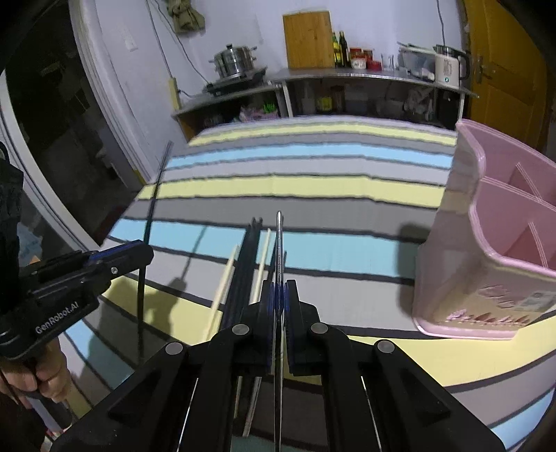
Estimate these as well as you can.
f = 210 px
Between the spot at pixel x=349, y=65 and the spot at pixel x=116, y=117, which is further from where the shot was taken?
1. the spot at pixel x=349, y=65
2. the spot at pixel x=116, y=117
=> 1
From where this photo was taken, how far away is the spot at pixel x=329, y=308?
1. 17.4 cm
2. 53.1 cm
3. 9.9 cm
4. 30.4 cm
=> 1
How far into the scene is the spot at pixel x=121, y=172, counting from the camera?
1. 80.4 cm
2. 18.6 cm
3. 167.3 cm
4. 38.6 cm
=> 3
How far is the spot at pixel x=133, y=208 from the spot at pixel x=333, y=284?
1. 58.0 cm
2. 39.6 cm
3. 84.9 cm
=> 2
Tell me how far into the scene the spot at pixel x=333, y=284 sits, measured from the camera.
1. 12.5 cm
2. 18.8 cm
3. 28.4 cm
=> 2
